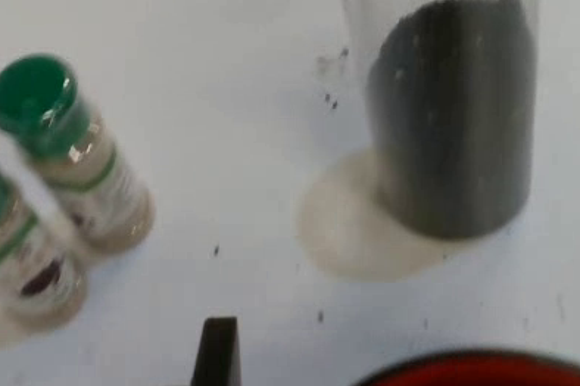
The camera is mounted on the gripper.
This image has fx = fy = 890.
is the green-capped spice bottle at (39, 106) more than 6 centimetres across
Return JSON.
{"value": false}
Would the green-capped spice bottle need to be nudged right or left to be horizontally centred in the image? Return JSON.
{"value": "right"}
